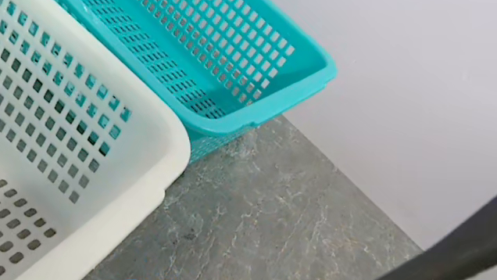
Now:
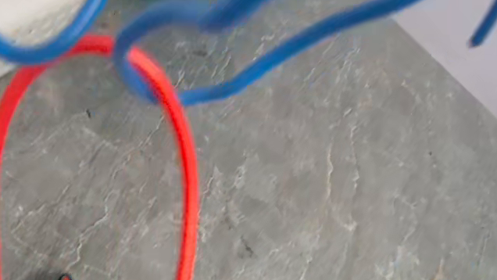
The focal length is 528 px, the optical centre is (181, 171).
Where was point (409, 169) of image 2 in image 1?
out of view
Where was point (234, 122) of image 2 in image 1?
out of view
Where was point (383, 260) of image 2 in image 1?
out of view
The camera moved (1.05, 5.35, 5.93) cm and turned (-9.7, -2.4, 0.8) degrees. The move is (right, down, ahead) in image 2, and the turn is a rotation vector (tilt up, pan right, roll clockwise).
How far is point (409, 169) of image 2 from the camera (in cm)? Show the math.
In image 1: out of view, so can't triangulate
Depth ~ 40.0 cm
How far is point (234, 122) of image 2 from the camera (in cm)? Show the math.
In image 1: out of view, so can't triangulate
Depth ~ 34.3 cm
